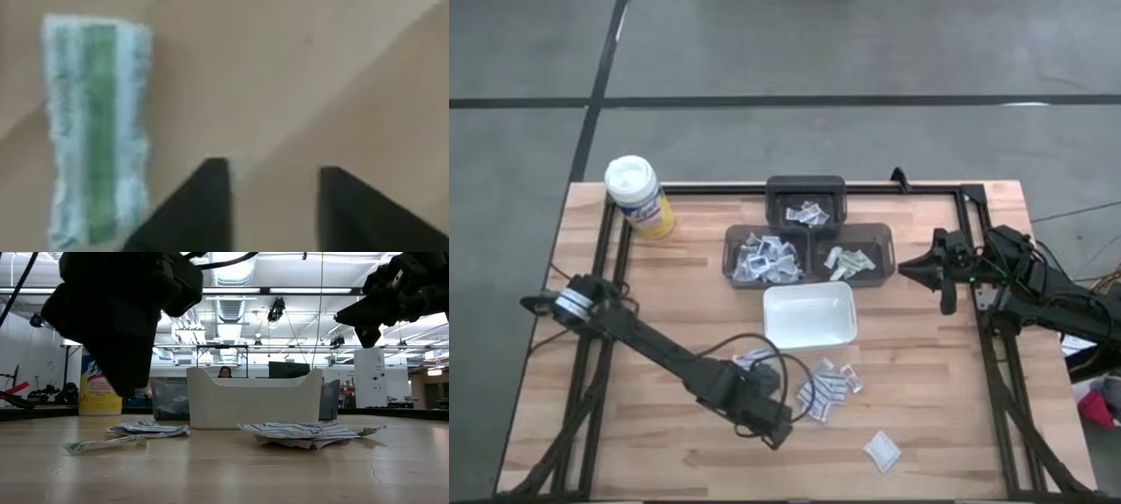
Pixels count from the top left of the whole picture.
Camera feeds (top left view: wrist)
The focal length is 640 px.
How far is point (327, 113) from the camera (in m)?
0.155
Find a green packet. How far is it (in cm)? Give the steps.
Position in the image: (93, 126)
Opposite edges: (97, 16), (97, 247)
Span in pixels = 247 − 16 = 231 px
Real span ≈ 5.4 cm
Depth = focal length × real span / span in pixels = 640 × 5.4 / 231 = 15.0 cm
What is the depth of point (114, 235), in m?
0.149
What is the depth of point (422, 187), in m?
0.167
